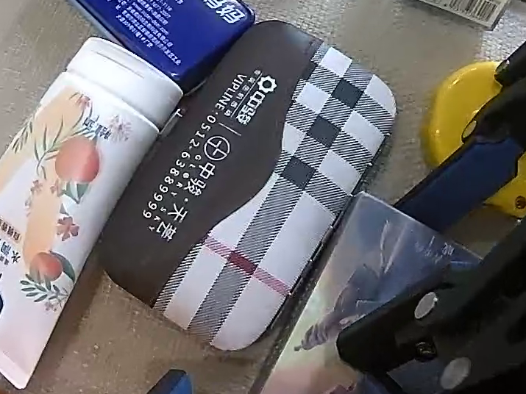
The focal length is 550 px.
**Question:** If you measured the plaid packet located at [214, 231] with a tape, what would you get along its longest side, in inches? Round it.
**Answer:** 4 inches

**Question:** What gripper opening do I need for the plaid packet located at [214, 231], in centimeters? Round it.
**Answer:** 6 centimeters

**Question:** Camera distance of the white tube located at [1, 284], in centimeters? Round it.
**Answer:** 18 centimeters

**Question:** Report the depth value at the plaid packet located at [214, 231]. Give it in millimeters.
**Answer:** 165 millimeters

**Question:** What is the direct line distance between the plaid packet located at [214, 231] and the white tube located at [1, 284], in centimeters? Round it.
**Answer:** 8 centimeters

